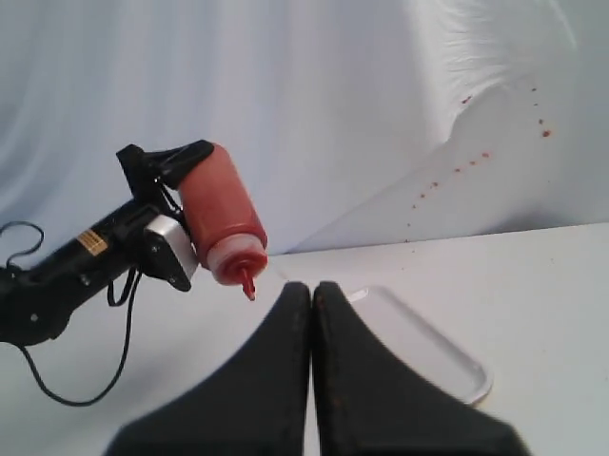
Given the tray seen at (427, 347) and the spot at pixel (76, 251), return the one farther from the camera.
I think the tray seen at (427, 347).
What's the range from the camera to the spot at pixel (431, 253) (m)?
It's about 0.725 m away.
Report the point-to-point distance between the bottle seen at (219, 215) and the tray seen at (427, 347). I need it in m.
The distance is about 0.280 m.
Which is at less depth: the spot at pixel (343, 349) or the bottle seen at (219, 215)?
Going with the spot at pixel (343, 349).
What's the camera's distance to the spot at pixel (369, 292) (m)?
Looks like 0.668 m.
